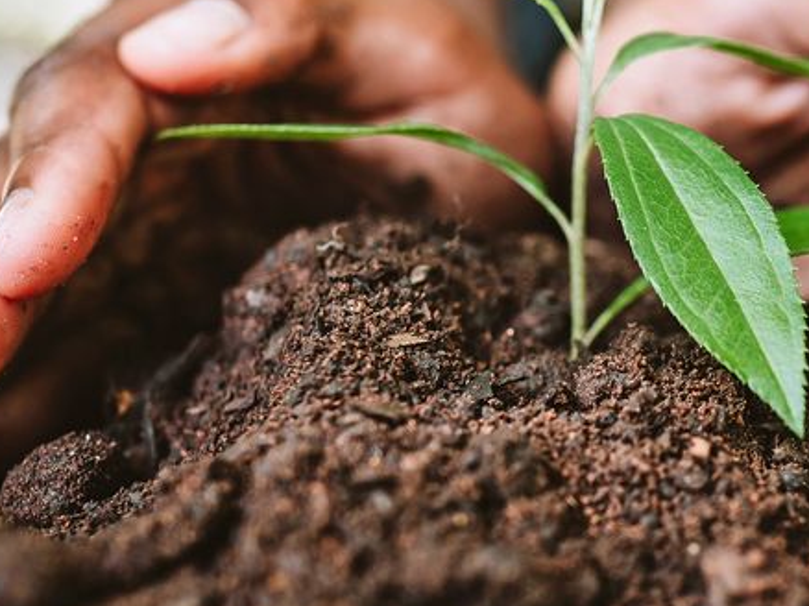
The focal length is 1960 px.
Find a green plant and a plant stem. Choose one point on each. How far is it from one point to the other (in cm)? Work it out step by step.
Green plant: at (656, 157), depth ≈ 30.1 cm
Plant stem: at (579, 170), depth ≈ 31.9 cm
Gap across the image ≈ 1.2 cm
Depth gap = 31.9 - 30.1 = 1.8 cm
Total distance = sqrt(gap across the image^2 + depth gap^2) = sqrt(1.2^2 + 1.8^2) = 2.2 cm
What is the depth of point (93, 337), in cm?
35.6
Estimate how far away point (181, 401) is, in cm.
33.6
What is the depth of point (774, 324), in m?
0.284
